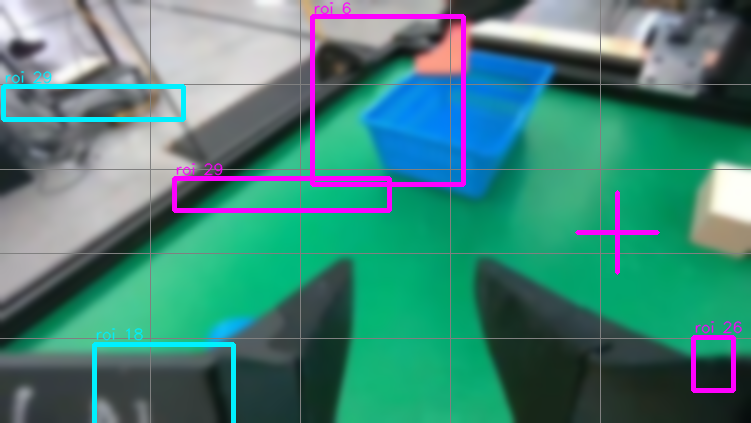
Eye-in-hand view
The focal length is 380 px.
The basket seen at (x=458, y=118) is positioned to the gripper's right.
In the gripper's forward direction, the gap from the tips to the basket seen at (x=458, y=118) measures 11.7 in.
